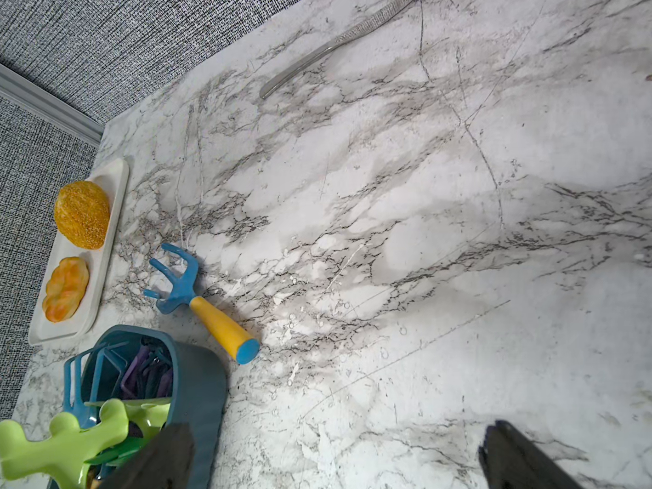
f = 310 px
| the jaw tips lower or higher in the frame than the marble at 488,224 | lower |
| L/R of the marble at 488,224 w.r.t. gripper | right |
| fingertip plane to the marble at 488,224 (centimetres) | 15.8 |
